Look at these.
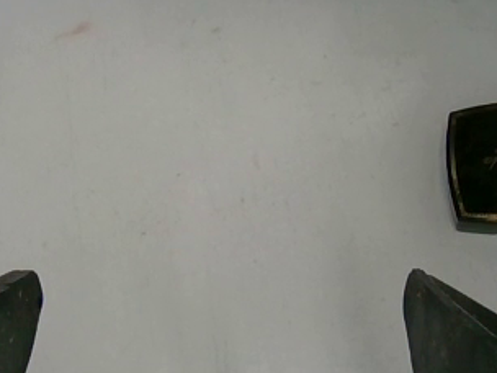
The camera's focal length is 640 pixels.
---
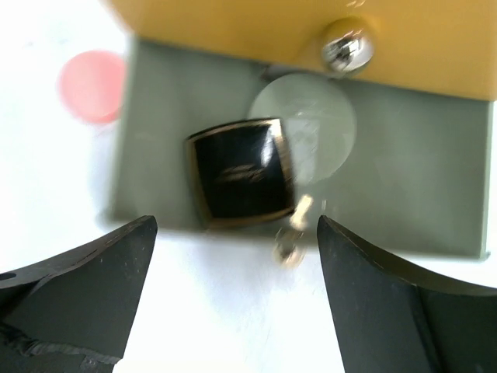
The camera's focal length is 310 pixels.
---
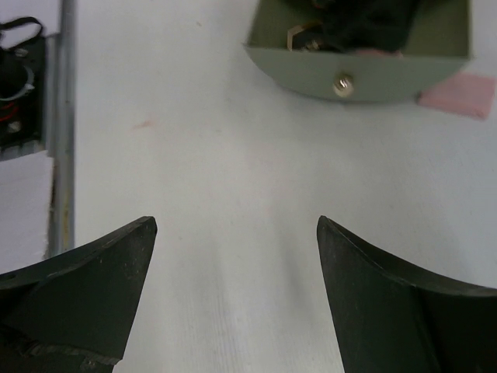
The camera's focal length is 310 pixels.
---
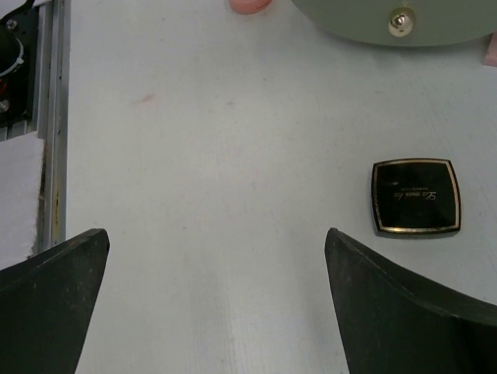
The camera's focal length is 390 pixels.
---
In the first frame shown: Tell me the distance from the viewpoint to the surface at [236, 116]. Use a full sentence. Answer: The surface at [236, 116] is at a depth of 16in.
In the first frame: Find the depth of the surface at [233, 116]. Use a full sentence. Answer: Measured from the camera, the surface at [233, 116] is 16in away.
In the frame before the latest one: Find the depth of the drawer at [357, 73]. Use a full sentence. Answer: The scene depth at the drawer at [357, 73] is 12in.
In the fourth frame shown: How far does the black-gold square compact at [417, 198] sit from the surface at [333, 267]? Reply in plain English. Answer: Straight-line distance, the surface at [333, 267] to the black-gold square compact at [417, 198]: 8in.
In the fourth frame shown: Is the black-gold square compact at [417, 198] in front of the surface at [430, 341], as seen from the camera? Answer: Nope
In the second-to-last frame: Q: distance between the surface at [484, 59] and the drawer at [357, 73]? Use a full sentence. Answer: The 3D distance between the surface at [484, 59] and the drawer at [357, 73] comes to 7in.
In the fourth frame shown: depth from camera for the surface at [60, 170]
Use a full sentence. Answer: The distance between the camera and the surface at [60, 170] comes out to 17in.
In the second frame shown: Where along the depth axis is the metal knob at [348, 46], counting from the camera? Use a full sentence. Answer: The distance between the camera and the metal knob at [348, 46] comes out to 5in.
